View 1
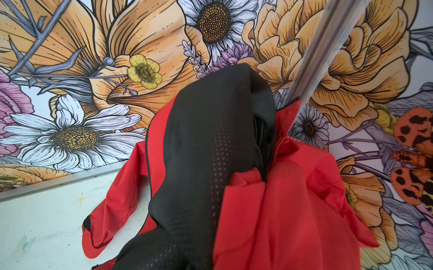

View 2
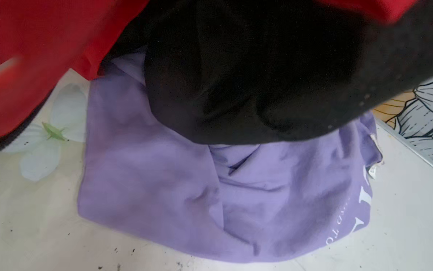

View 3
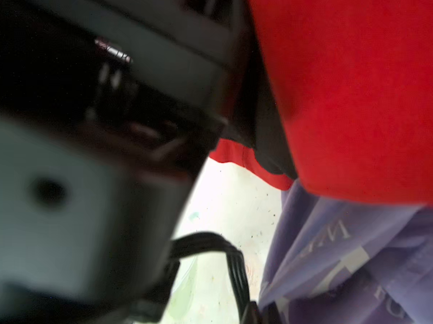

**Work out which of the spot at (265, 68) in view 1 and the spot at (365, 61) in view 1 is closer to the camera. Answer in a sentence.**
Weighing the spot at (265, 68) in view 1 against the spot at (365, 61) in view 1 for camera distance, the nearer is the spot at (365, 61) in view 1.

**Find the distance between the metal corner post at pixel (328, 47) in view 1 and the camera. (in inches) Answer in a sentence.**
The metal corner post at pixel (328, 47) in view 1 appears at a camera distance of 11.4 inches.

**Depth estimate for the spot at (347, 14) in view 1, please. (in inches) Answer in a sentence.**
The camera's distance to the spot at (347, 14) in view 1 comes out to 9.7 inches.

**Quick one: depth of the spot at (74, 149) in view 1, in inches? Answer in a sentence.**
The picture puts the spot at (74, 149) in view 1 at a depth of 15.8 inches.

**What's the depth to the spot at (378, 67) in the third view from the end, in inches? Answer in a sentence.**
Seen from the camera, the spot at (378, 67) in the third view from the end lies at a depth of 9.2 inches.

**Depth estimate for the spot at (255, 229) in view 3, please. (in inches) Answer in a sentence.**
Relative to the camera, the spot at (255, 229) in view 3 sits at a depth of 12.9 inches.

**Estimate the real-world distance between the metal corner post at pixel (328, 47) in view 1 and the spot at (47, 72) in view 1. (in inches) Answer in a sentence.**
distance from the metal corner post at pixel (328, 47) in view 1 to the spot at (47, 72) in view 1 is roughly 19.3 inches

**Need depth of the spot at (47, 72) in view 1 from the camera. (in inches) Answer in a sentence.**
As far as I can tell, the spot at (47, 72) in view 1 is 9.5 inches from the camera.

